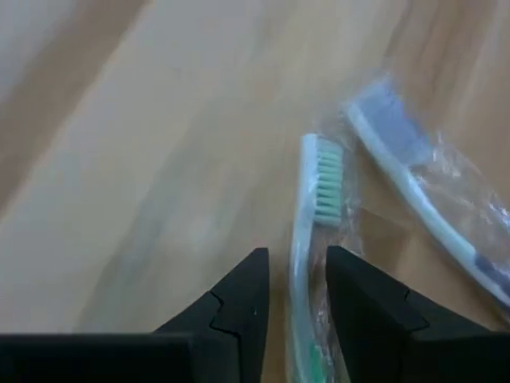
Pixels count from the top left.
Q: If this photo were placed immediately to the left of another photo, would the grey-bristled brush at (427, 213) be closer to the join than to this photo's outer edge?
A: Yes
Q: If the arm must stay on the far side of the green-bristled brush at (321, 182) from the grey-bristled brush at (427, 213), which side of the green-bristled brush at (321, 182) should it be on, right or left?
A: Left
